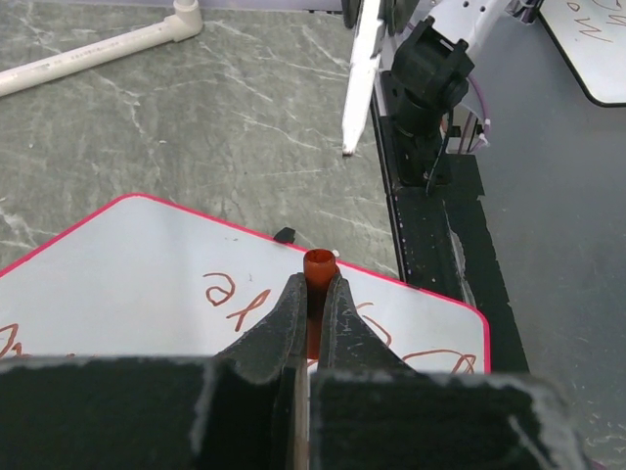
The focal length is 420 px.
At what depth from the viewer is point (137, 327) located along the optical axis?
1.125 ft

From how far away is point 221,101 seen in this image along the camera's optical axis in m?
0.587

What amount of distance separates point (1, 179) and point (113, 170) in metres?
0.123

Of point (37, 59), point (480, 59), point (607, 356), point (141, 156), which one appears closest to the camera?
point (607, 356)

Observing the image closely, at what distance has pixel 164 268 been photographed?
403 millimetres

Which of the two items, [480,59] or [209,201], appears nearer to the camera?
[209,201]

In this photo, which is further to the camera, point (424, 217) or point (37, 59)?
point (37, 59)

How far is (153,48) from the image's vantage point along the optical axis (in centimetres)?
62.3

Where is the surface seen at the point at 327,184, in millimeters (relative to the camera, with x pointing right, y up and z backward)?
(19, 64, -540)

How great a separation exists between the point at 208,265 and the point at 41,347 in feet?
0.483

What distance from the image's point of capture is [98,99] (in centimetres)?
57.4

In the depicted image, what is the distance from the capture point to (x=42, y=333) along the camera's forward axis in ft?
1.066

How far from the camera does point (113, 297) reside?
1.198 feet

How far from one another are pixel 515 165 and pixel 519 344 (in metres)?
0.253

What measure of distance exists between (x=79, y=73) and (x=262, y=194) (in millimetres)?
312

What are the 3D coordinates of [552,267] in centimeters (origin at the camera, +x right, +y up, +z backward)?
(29.8, -4.1, -50.4)

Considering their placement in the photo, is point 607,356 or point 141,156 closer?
point 607,356

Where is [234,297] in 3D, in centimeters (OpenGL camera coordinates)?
(-7.0, -5.6, -38.8)

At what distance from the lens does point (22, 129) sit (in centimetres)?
54.5

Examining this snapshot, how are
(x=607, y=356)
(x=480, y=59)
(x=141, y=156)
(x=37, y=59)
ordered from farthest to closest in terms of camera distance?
(x=480, y=59)
(x=37, y=59)
(x=141, y=156)
(x=607, y=356)

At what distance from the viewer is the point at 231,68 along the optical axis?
61.7cm

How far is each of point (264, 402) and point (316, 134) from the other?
1.795 ft

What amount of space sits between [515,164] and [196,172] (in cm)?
43.1
